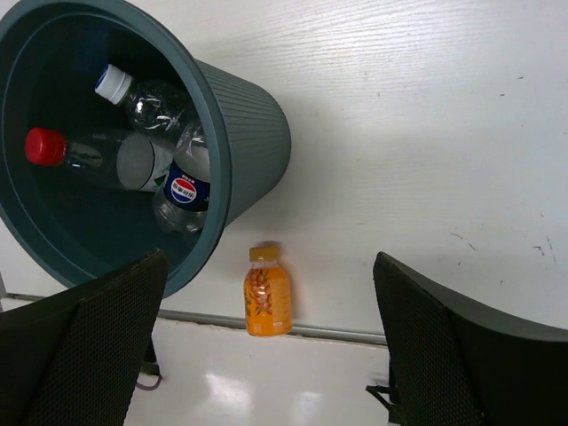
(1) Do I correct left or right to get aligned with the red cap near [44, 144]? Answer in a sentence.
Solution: In the photo, the red cap near [44, 144] is found to the left of the gripper.
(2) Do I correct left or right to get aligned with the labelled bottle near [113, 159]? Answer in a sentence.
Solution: In the photo, the labelled bottle near [113, 159] is found to the left of the gripper.
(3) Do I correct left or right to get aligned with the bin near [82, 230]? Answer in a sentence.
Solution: In the photo, the bin near [82, 230] is found to the left of the gripper.
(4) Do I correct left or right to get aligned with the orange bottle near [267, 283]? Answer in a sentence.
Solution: In the photo, the orange bottle near [267, 283] is found to the left of the gripper.
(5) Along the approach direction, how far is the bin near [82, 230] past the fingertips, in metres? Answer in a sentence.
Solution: The approach-axis offset between the TCP and the bin near [82, 230] is 0.118 metres.
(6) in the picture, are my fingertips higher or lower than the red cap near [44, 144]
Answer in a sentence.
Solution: The fingertips are lower in the picture.
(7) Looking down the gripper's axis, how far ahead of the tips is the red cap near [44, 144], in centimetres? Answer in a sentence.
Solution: Counting only the direction the gripper points, the red cap near [44, 144] is ahead of the jaw tips by 14.9 centimetres.
